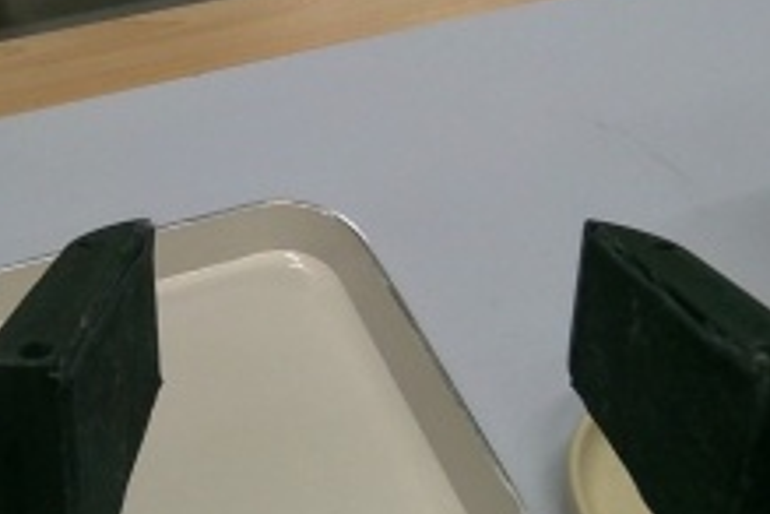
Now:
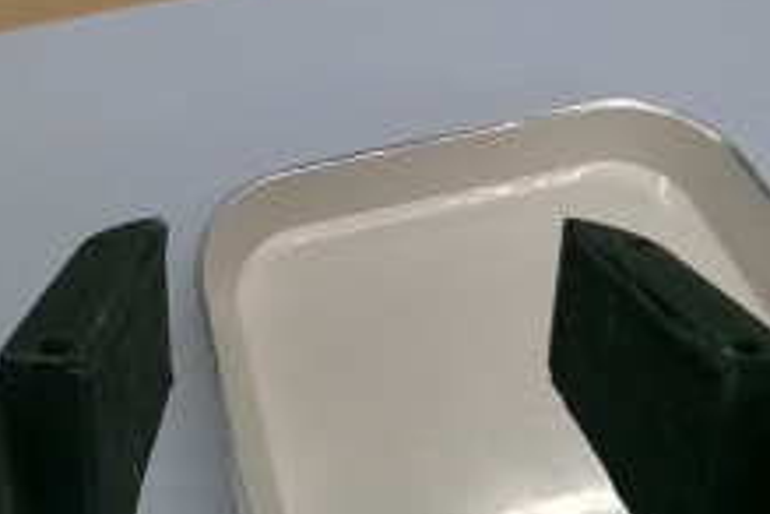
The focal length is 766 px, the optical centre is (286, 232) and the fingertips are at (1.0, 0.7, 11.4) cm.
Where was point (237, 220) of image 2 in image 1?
out of view
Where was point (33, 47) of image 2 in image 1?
out of view
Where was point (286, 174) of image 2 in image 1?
out of view
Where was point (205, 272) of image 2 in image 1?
out of view
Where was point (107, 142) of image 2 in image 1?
out of view
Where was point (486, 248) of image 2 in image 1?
[184, 328]
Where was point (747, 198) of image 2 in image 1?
[367, 272]
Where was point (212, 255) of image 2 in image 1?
out of view
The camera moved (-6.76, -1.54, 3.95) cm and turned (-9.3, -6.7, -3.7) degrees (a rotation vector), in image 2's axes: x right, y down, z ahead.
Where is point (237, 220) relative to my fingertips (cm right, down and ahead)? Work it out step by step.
Same point in image 1: out of view, so can't triangulate
Depth: about 20.7 cm
Right of the camera = (x - centre x) * depth / focal length = (237 - 286) * 20.7 / 766 = -1.3 cm
Down from the camera = (y - centre y) * depth / focal length = (220 - 232) * 20.7 / 766 = -0.3 cm
From the fingertips = (right, down, depth) - fingertips = (-1.3, -0.3, 20.7) - (1.0, 0.7, 11.4) = (-2.3, -1.0, 9.3) cm
Between the fingers? no
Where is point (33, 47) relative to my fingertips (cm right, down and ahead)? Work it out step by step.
Same point in image 1: out of view, so can't triangulate
Depth: about 27.2 cm
Right of the camera = (x - centre x) * depth / focal length = (33 - 286) * 27.2 / 766 = -9.0 cm
Down from the camera = (y - centre y) * depth / focal length = (47 - 232) * 27.2 / 766 = -6.6 cm
From the fingertips = (right, down, depth) - fingertips = (-9.0, -6.6, 27.2) - (1.0, 0.7, 11.4) = (-10.0, -7.3, 15.8) cm
Between the fingers? no
